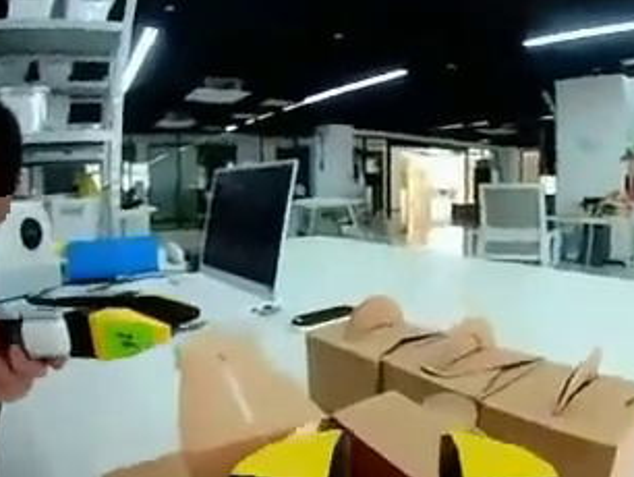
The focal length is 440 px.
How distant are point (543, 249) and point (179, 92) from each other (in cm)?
478.9

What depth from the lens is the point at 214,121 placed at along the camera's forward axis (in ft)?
18.099

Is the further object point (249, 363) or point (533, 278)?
point (533, 278)

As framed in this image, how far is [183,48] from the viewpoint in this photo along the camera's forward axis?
4.379 metres

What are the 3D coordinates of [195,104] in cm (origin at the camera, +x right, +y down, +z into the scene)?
(-163.1, -171.6, 540.8)

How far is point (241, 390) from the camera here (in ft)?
0.834

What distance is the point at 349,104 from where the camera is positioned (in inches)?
204.11

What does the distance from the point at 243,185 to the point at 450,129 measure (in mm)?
4599

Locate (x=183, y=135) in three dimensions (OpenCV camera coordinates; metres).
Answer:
(-1.831, -1.350, 5.603)

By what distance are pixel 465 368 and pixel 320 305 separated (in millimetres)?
499

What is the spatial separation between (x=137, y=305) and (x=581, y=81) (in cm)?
533.8

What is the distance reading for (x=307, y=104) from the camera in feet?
17.337

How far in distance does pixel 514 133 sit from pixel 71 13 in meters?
4.825

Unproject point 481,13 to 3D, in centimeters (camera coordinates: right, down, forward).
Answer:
(138.8, -200.9, 330.6)

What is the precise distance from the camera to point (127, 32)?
73.20 inches

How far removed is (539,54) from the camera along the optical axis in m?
3.994

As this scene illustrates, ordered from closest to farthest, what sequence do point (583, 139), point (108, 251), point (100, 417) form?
point (100, 417) → point (108, 251) → point (583, 139)

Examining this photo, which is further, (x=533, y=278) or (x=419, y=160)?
(x=419, y=160)

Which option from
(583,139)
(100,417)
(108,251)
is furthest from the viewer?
(583,139)

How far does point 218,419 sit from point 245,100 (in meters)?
5.532

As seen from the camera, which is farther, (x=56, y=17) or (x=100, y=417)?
(x=56, y=17)

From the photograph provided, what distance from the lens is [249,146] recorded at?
220.15 inches

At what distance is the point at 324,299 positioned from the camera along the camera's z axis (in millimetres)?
835
